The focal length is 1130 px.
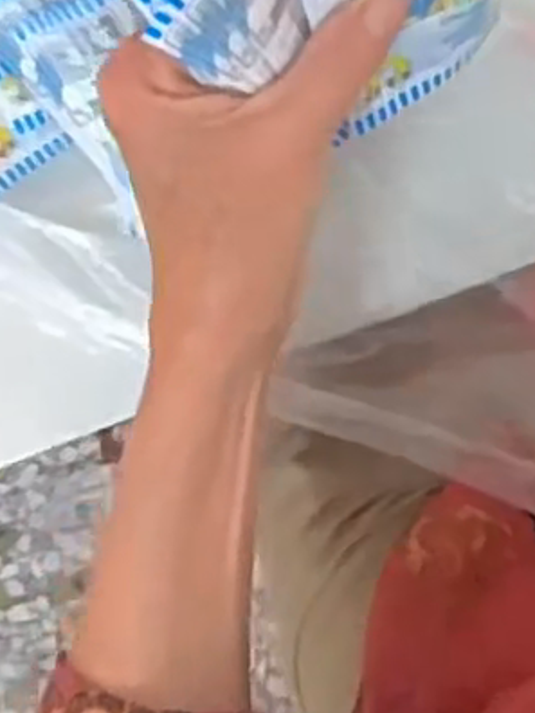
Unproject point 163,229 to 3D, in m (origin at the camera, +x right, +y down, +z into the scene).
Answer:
(-0.030, -0.037, 0.328)

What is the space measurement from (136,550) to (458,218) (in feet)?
0.578

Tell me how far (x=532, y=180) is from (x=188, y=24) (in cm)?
18.2

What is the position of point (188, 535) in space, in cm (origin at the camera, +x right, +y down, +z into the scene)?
(-2.3, 5.3, 34.8)

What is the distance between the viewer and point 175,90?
31.6 centimetres

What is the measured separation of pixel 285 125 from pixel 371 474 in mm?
260

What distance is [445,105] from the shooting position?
0.418 meters

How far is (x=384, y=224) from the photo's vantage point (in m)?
0.430

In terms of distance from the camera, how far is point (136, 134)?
0.323 m

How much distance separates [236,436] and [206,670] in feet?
0.239

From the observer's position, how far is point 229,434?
1.127ft

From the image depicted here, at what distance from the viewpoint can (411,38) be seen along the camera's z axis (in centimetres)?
33.9

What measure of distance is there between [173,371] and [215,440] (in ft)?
0.084

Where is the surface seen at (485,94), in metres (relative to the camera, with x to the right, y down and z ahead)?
(0.082, -0.099, 0.415)

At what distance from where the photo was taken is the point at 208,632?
35.5 cm

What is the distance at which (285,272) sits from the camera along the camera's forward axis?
328 mm

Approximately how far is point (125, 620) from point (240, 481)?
0.053 metres

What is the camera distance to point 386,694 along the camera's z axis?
1.639 ft
